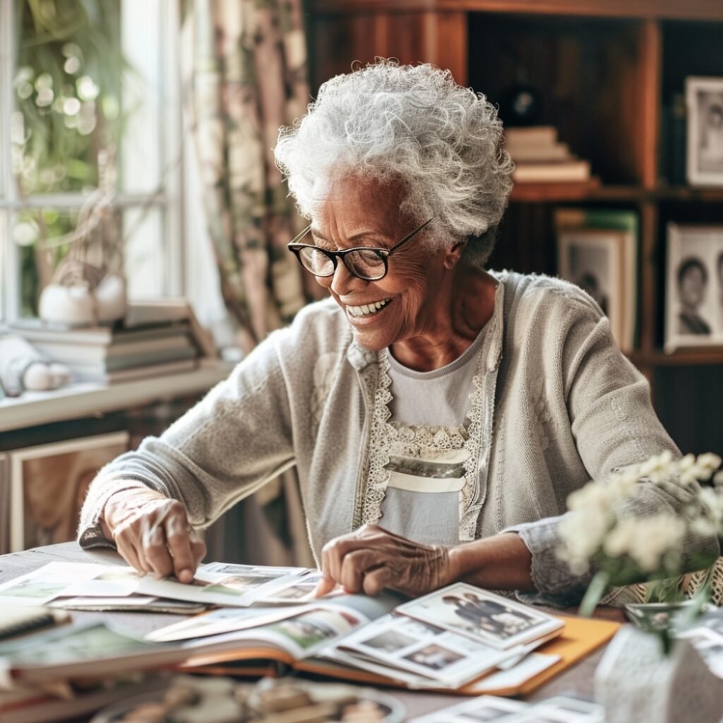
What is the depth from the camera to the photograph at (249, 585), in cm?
177.3
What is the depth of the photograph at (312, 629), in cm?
160.3
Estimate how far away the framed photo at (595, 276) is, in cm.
290.3
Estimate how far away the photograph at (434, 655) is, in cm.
154.3
